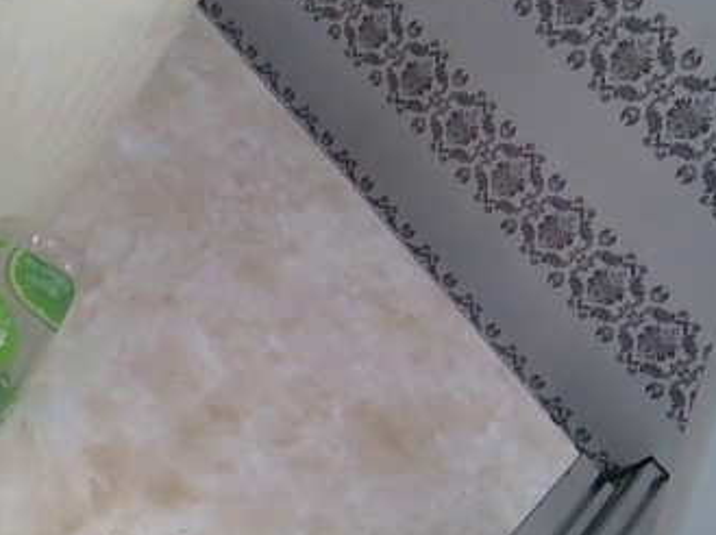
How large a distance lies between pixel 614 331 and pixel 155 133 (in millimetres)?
404

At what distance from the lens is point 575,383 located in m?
0.768

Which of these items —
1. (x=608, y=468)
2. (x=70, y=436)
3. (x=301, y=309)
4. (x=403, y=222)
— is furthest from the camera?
(x=403, y=222)

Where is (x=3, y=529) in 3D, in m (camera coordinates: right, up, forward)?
(-0.169, -0.126, 0.384)

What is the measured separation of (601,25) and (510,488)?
0.349m

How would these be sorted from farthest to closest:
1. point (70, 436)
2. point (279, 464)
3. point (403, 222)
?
point (403, 222) → point (279, 464) → point (70, 436)

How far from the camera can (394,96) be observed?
0.791 meters

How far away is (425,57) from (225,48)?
17.5 cm

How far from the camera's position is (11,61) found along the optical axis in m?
0.354

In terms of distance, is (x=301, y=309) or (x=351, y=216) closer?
(x=301, y=309)

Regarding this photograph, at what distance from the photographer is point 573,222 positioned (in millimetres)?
734

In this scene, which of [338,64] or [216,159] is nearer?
[216,159]

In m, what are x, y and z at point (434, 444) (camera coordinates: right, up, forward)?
(0.052, -0.124, 0.604)

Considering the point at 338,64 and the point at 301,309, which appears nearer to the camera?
the point at 301,309

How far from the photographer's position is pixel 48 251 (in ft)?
1.421

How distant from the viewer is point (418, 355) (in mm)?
654

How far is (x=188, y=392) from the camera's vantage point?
19.80 inches

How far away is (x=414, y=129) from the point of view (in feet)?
2.585

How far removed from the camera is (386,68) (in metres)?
0.787

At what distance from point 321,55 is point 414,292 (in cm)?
26.1

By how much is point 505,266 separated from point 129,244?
35.7 cm

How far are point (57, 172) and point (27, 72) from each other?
9.3 cm

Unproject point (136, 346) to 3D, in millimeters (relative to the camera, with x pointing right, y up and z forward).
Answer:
(-133, -48, 501)
